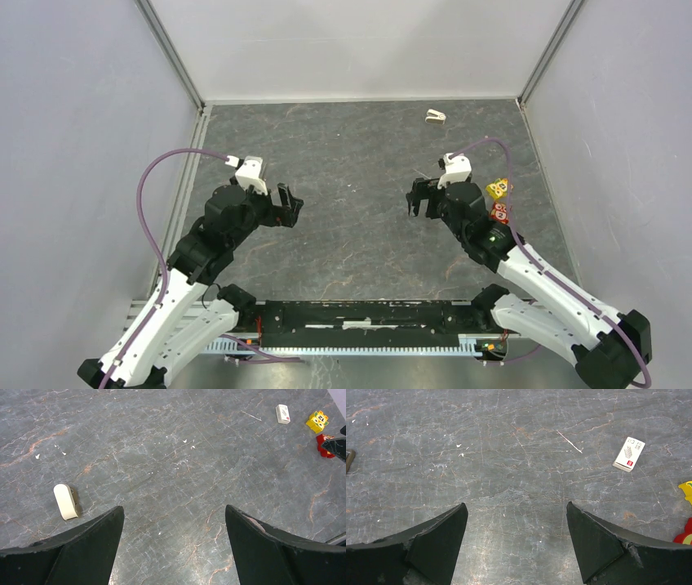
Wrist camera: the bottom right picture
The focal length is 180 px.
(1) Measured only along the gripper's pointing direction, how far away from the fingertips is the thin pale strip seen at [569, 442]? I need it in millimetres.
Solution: 202 millimetres.
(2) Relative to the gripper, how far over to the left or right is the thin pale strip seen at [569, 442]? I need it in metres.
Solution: 0.101 metres to the right.
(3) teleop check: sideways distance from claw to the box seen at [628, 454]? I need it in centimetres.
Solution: 19.2 centimetres to the right.
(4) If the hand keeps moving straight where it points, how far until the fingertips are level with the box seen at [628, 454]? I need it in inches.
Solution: 6.0 inches.
